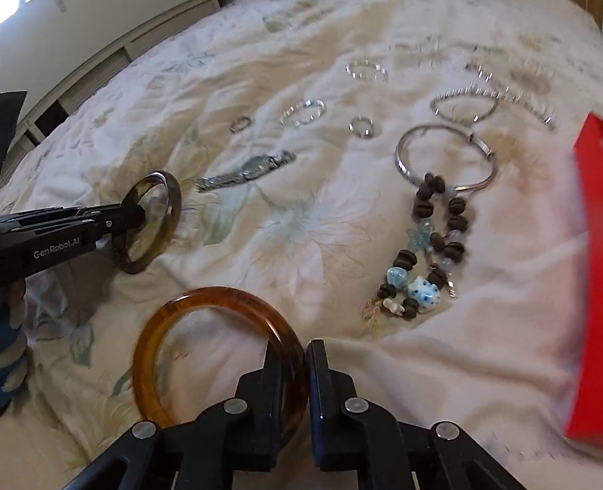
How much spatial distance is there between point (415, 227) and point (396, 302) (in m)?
0.045

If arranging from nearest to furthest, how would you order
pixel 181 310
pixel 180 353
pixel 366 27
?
1. pixel 181 310
2. pixel 180 353
3. pixel 366 27

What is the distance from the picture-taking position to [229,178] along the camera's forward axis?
207 mm

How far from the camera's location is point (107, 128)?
0.322 metres

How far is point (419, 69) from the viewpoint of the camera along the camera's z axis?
0.245 m

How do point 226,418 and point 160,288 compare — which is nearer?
point 226,418

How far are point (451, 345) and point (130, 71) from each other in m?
0.911

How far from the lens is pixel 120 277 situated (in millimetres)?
179

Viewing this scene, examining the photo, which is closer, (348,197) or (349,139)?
(348,197)

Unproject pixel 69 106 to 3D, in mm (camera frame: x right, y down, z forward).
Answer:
(-1092, -699, 969)

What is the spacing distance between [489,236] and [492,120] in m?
0.110

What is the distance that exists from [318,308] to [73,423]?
5.90 inches

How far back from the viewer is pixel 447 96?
0.677 ft

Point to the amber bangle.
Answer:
(217, 353)

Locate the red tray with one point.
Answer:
(599, 282)

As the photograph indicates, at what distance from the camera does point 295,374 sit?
10.2cm

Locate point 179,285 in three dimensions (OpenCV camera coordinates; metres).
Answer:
(-0.071, 0.023, 0.162)

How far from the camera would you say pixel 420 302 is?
12.9 centimetres

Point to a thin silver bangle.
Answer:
[446, 157]

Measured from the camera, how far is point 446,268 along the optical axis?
0.445 feet
